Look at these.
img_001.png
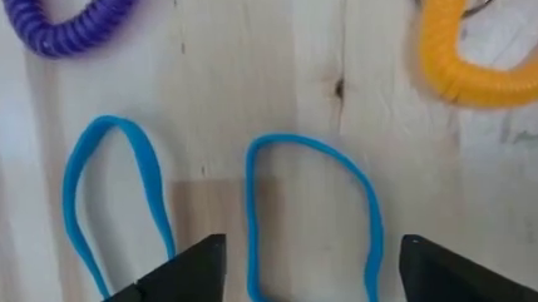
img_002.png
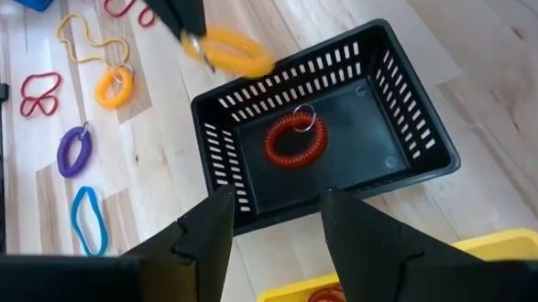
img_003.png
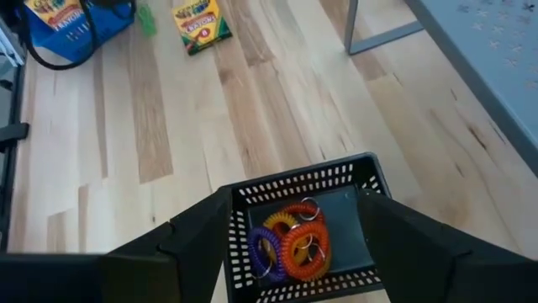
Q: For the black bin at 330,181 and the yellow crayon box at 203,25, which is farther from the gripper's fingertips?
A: the yellow crayon box
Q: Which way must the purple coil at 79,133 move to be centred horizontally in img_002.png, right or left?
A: right
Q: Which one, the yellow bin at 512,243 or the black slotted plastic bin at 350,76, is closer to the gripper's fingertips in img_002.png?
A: the yellow bin
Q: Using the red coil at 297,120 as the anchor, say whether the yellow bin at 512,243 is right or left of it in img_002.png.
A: right
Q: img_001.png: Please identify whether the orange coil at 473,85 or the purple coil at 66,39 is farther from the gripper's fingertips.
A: the purple coil
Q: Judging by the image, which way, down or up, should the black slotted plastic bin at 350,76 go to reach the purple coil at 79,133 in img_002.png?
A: down
